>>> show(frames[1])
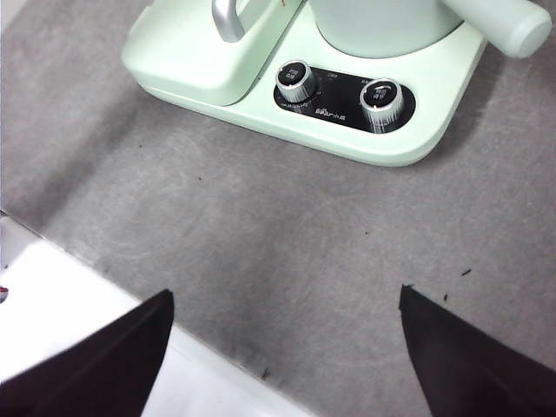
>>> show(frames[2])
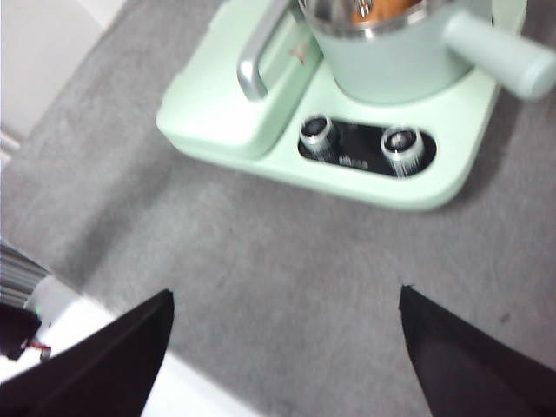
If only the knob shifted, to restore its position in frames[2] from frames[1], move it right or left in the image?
Right
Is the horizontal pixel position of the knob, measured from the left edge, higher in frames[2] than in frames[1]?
Yes
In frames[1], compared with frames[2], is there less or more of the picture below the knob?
More
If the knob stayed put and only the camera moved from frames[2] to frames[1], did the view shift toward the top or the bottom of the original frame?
The bottom
